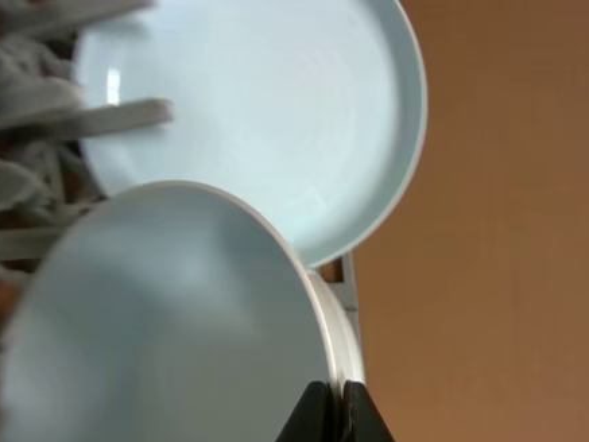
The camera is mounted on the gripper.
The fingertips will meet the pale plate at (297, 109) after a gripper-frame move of 2cm to the left, 4cm up and 19cm forward.
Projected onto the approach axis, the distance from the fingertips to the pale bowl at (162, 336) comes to 5cm.
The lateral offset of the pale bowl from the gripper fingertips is 6cm to the left.
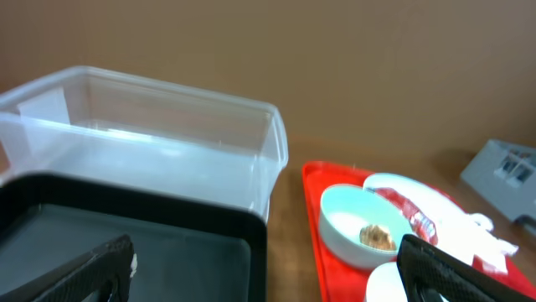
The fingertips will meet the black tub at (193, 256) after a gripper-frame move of 8cm to the left, 15cm down and 14cm forward.
